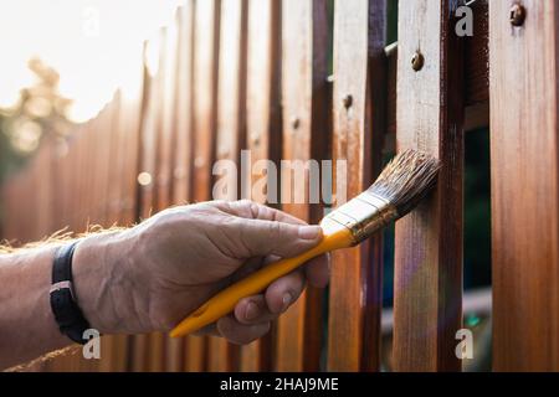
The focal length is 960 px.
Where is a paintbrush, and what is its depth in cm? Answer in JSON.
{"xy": [337, 230], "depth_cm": 58.8}
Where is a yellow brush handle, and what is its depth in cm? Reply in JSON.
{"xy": [256, 284], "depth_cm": 60.4}
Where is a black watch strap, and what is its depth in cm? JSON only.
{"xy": [66, 297], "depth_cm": 67.1}
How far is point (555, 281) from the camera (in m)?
0.513
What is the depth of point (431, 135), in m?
0.590
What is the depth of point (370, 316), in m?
0.667
